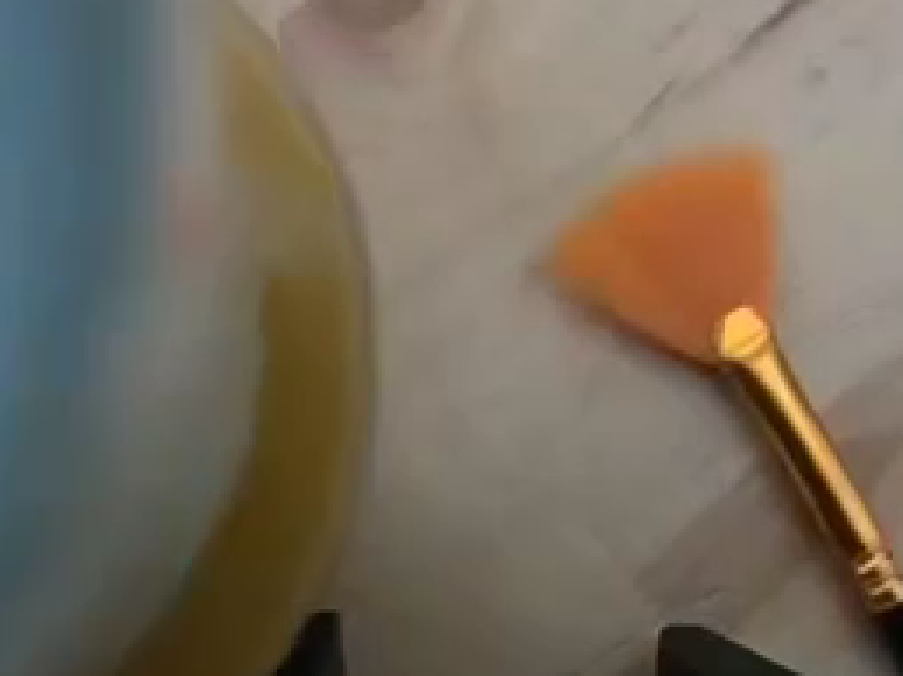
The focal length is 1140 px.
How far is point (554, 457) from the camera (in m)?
0.10
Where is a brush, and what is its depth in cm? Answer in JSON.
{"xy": [663, 260], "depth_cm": 10.3}
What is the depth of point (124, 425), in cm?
9.7
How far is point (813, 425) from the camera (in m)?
0.10
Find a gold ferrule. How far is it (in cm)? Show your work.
Pixel: (750, 352)
Edges: (731, 318), (889, 607)
Size in the image = √((889 − 731)² + (607 − 318)²) = 329 px
True size ≈ 3.0 cm
Distance = focal length × true size ÷ size in the image = 1140 × 3.0 ÷ 329 = 10.4 cm
